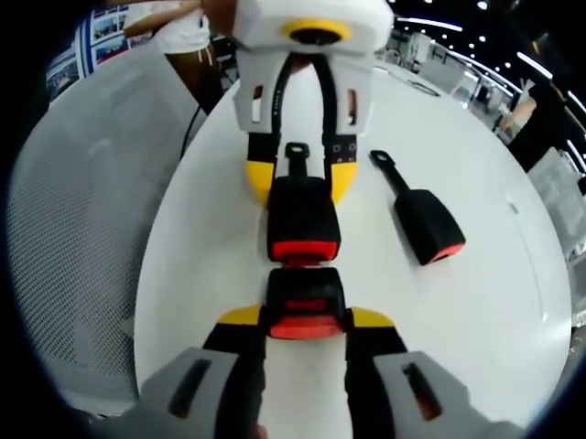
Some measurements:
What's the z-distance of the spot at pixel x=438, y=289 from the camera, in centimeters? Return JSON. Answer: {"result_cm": 13.7}
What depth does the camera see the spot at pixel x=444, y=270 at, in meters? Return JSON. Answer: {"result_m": 0.147}
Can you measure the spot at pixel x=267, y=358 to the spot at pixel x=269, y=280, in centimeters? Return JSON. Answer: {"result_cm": 5.7}
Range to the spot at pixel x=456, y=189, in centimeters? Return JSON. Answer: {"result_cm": 21.2}
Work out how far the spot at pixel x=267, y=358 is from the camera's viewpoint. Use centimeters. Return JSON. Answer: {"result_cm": 10.8}
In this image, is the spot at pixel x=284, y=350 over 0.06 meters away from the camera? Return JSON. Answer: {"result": true}
